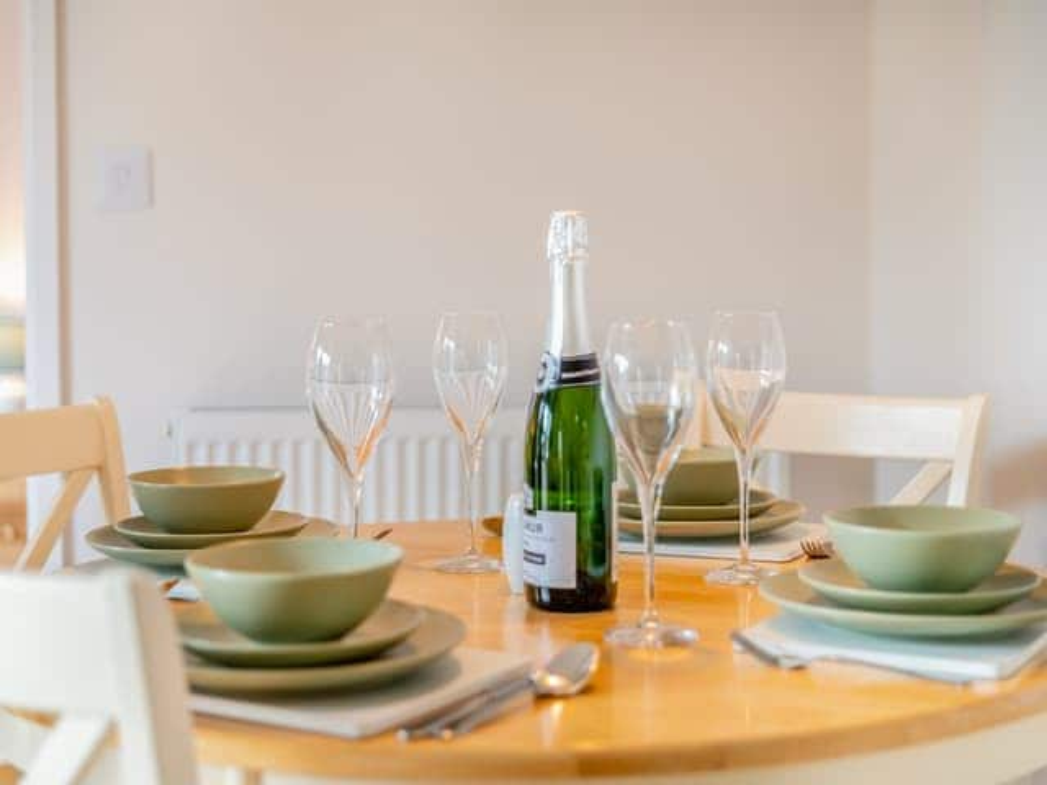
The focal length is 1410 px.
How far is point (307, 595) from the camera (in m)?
0.879
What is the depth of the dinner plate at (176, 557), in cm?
129.2
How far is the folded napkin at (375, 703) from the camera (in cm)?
84.8
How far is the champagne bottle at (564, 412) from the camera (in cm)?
122.0
